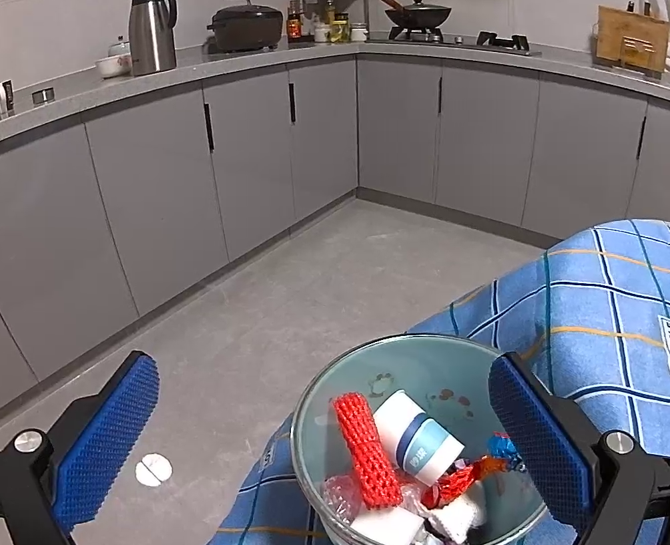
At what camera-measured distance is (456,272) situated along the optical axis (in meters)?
1.524

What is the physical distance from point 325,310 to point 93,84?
3.374 feet

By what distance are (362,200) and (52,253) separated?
58.73 inches

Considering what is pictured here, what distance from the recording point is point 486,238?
5.624 feet

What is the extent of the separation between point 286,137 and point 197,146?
41.8cm

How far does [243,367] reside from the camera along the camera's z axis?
1.158 meters

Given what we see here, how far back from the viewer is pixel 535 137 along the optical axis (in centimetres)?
139.1

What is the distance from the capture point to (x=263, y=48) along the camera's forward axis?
4.870 feet

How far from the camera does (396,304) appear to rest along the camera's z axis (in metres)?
1.387

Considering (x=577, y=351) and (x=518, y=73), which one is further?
(x=518, y=73)

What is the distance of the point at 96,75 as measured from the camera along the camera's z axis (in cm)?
115.9

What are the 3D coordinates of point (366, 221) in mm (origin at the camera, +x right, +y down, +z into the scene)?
(142, -233, 1875)

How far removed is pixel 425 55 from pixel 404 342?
57.26 inches

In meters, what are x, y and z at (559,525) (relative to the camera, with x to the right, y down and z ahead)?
(0.170, 0.194, 0.235)

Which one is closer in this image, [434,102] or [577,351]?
[577,351]

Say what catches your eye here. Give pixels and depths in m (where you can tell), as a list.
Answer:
- pale green bin (429, 364): 0.399 m
- blue checked cloth (622, 337): 0.332 m
- small white disc (153, 469): 0.851 m
- red foam net (367, 454)
- counter (189, 70): 1.020 m

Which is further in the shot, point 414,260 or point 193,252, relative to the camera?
point 414,260

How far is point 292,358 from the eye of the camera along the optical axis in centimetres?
118.9
